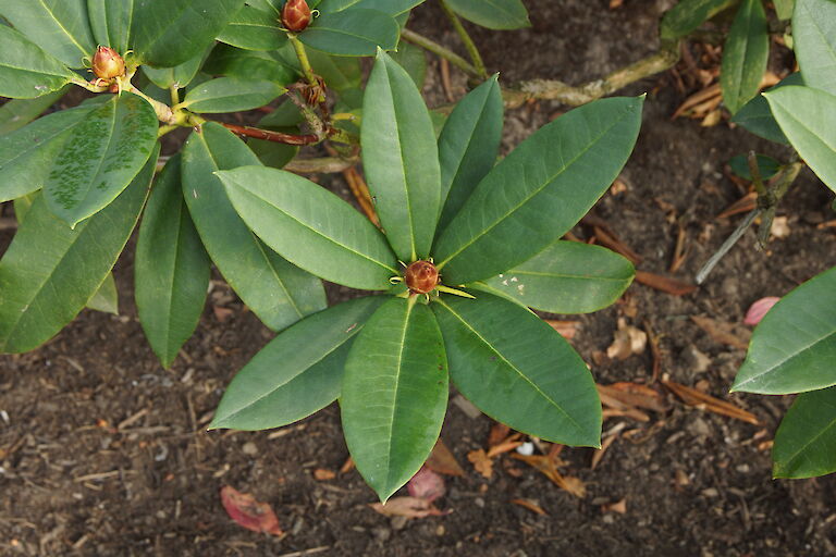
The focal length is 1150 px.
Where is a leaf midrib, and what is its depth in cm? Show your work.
Position in the image: (535, 190)
Edges: (437, 267), (630, 110)
Size in pixels = √((630 - 437)² + (267 - 110)²) = 249 px
Physical size ≈ 11.2 cm
Depth = focal length × physical size / size in pixels = 1150 × 11.2 / 249 = 51.7 cm
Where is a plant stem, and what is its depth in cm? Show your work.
Position in the image: (271, 135)
Edges: (220, 123), (318, 141)
Size in pixels = √((318 - 220)² + (141 - 123)²) = 100 px
Physical size ≈ 5.1 cm
Depth = focal length × physical size / size in pixels = 1150 × 5.1 / 100 = 58.6 cm
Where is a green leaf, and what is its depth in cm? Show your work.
Position in the image: (169, 268)
Edges: (169, 366), (171, 159)
Size in pixels = √((171 - 169)² + (366 - 159)²) = 207 px
Physical size ≈ 10.9 cm
Depth = focal length × physical size / size in pixels = 1150 × 10.9 / 207 = 60.6 cm
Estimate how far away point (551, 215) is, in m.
0.51
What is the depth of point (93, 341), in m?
0.89
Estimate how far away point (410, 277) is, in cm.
53.4
